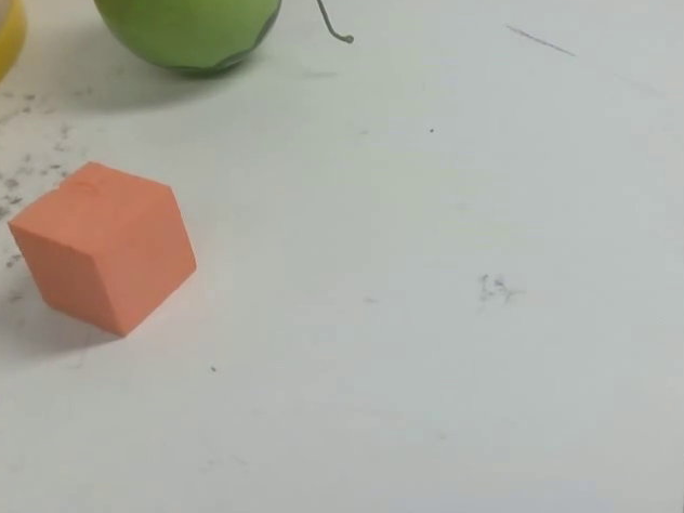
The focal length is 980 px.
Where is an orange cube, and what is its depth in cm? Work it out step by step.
Pixel: (103, 240)
Edges: (42, 296), (175, 199)
Size in pixels = sqrt((175 - 42)^2 + (296 - 199)^2) = 165 px
True size ≈ 5.4 cm
Distance = focal length * true size / size in pixels = 980 * 5.4 / 165 = 32.1 cm
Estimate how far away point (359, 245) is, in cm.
33.3
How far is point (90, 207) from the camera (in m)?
0.305
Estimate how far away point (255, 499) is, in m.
0.263
